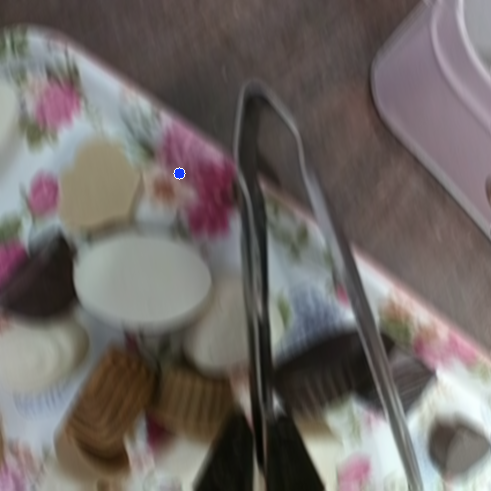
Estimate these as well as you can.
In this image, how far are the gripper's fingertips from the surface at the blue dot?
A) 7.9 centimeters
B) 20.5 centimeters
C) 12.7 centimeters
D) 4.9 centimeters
A) 7.9 centimeters

